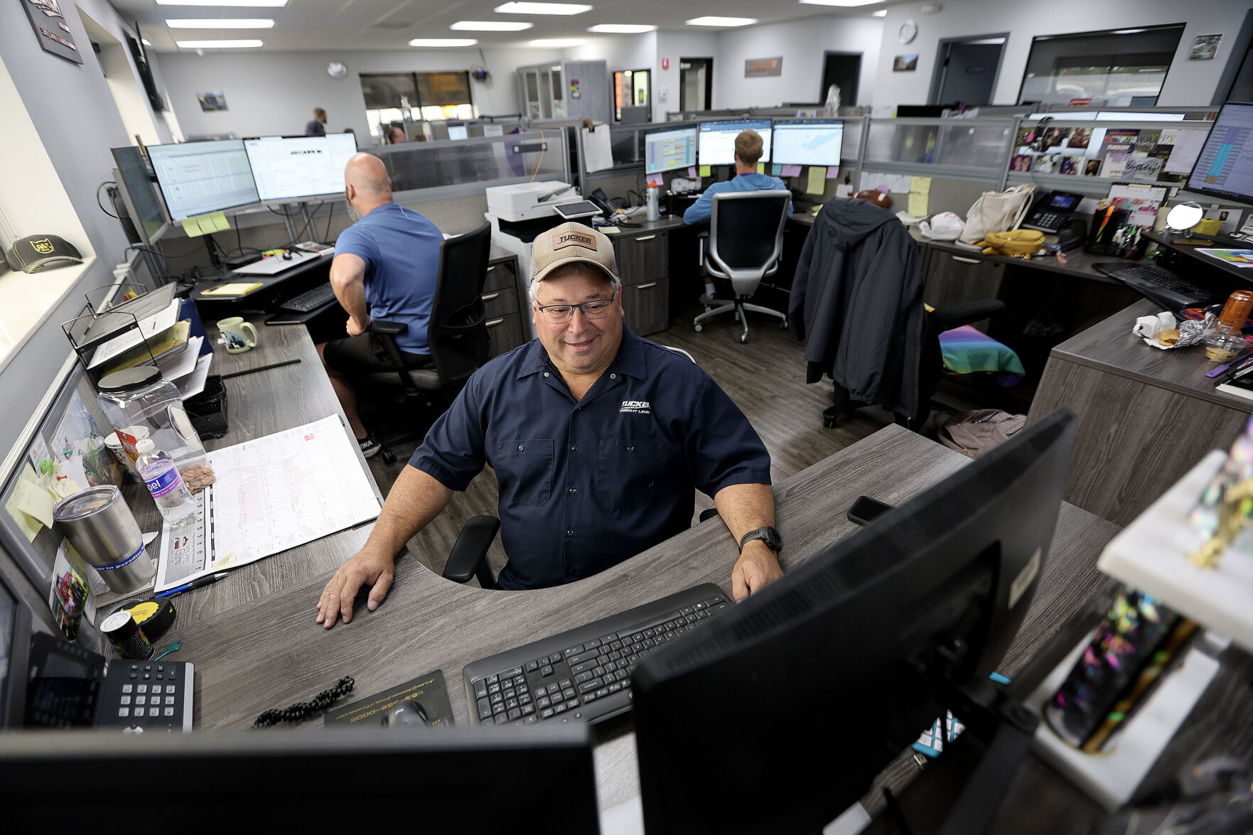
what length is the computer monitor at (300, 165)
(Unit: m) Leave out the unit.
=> 0.4
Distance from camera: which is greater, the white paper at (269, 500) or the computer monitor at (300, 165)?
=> computer monitor
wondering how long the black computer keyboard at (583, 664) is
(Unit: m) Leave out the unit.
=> 0.4
